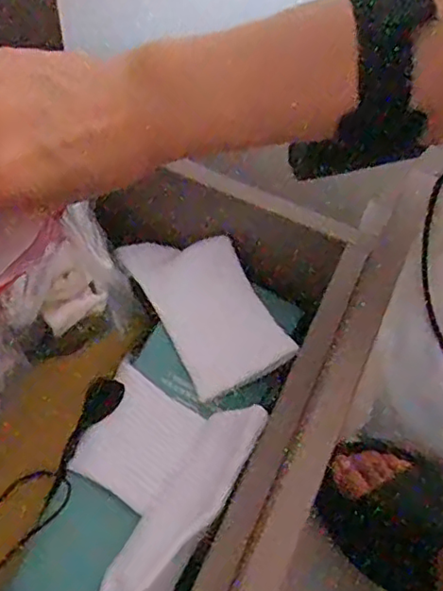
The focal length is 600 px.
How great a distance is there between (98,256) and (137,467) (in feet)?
0.48

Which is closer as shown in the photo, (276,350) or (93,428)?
(93,428)

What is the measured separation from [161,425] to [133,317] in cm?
7.9

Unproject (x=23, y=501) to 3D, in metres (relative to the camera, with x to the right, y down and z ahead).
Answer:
(-0.116, 0.120, 0.342)

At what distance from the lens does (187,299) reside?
43.7cm

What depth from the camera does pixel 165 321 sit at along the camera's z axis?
16.87 inches

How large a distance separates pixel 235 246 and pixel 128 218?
9.3cm

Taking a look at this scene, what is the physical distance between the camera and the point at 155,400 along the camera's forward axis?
0.39 metres

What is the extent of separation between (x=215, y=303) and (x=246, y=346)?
0.04m

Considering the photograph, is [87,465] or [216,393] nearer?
[87,465]

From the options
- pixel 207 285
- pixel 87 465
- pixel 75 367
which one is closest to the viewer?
pixel 87 465

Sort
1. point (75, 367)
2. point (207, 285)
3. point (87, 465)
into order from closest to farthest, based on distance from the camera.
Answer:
1. point (87, 465)
2. point (75, 367)
3. point (207, 285)

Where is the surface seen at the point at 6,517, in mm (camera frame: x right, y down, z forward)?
(-124, 128, 336)

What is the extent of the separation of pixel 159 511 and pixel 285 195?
0.743 feet

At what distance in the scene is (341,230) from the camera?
417 mm

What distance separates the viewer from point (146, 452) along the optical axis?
0.37 m

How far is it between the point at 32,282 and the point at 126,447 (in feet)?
0.44

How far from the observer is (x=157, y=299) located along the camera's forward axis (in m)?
0.44

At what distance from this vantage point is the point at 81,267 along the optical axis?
419 mm

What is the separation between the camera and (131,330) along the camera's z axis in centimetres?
41.2

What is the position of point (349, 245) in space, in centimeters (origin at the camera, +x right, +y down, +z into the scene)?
(8.8, -3.4, 41.7)

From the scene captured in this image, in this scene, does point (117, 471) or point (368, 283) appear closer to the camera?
point (117, 471)

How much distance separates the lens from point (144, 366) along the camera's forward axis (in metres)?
0.40
